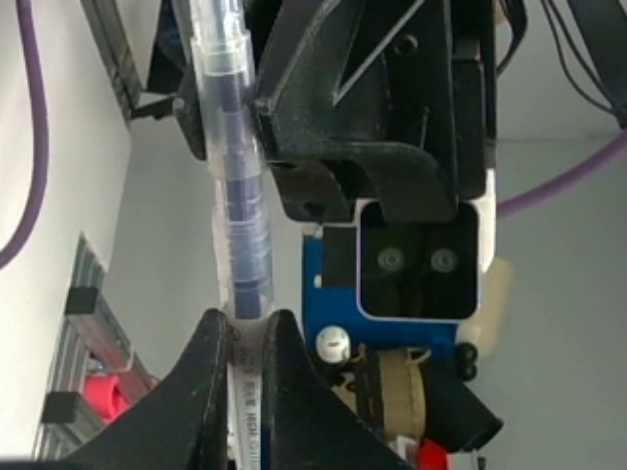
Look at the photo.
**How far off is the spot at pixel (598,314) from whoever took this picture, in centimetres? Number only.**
304

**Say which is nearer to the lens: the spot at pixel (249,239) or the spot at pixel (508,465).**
spot at pixel (249,239)

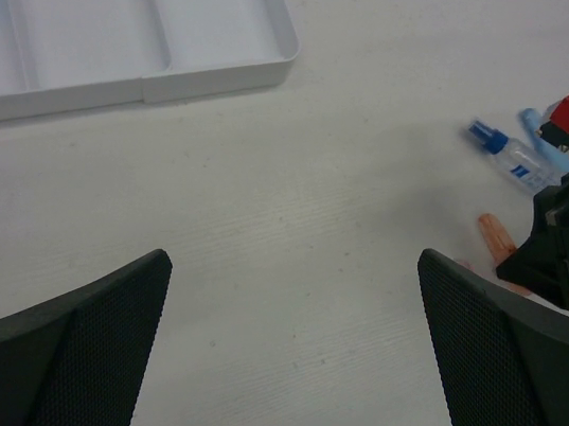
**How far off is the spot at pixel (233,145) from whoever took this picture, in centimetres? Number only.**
36

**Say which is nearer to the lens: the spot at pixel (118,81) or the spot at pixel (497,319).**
spot at pixel (497,319)

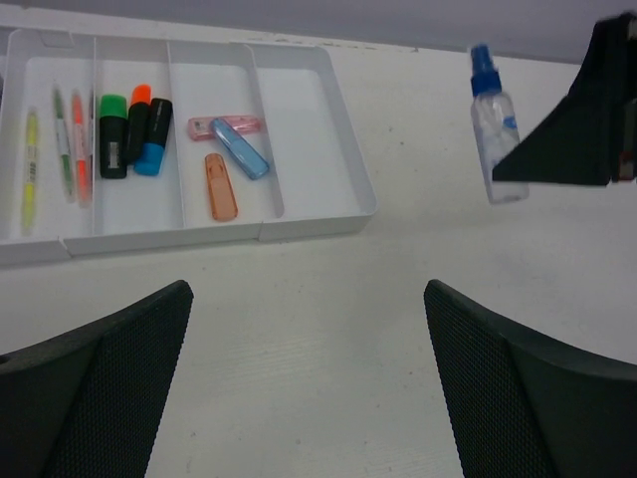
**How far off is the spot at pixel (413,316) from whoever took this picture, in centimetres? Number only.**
44

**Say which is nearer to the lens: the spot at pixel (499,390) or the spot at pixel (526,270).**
spot at pixel (499,390)

